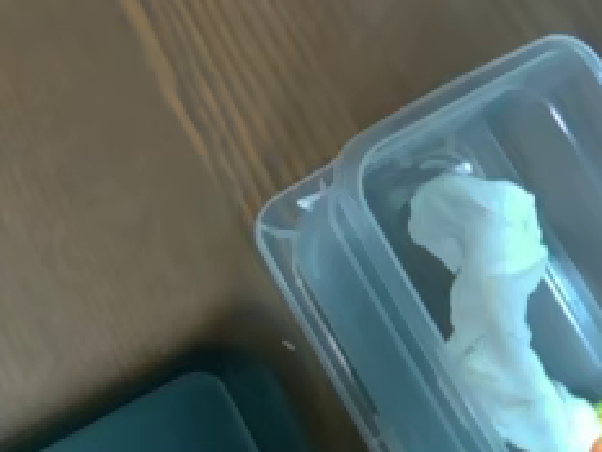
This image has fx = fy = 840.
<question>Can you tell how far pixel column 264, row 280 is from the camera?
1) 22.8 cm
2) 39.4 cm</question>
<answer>2</answer>
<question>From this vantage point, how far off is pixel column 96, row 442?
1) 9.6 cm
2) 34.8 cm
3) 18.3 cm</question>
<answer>2</answer>
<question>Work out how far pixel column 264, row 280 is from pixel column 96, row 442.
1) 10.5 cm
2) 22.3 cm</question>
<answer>1</answer>
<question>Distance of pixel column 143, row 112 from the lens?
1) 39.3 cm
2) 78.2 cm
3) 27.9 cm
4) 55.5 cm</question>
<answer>1</answer>
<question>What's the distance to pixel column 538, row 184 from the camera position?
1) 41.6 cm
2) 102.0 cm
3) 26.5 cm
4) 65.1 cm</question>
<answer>1</answer>
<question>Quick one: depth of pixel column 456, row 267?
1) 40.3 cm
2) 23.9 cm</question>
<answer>1</answer>
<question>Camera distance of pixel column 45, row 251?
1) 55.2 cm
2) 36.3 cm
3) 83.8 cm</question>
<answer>2</answer>
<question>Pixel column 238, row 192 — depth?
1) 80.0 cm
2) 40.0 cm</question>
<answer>2</answer>
